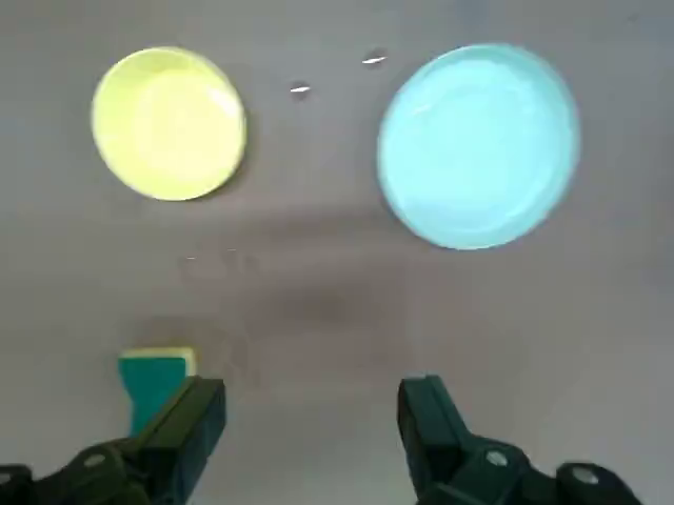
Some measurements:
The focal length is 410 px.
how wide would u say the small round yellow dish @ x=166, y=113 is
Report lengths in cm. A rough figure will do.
About 12 centimetres.
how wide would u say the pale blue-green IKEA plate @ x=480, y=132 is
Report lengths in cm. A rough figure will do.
About 19 centimetres.
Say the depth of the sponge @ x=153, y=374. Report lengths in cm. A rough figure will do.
Roughly 41 centimetres from the viewpoint.
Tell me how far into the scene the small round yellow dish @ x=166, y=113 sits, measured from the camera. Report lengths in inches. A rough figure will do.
The small round yellow dish @ x=166, y=113 sits about 14 inches away.
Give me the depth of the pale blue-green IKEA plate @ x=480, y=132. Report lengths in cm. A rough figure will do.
39 centimetres.
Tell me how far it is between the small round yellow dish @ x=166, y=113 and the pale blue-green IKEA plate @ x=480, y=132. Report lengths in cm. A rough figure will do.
29 centimetres or so.
